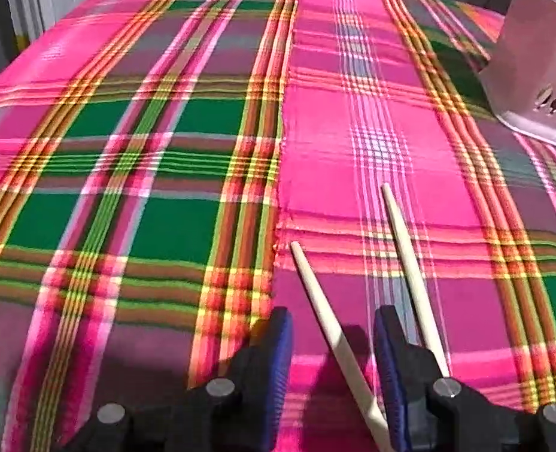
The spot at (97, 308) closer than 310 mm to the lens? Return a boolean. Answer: True
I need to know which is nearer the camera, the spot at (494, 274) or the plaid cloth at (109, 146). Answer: spot at (494, 274)
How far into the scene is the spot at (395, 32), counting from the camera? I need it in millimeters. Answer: 317
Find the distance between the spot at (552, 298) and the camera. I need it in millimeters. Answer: 142
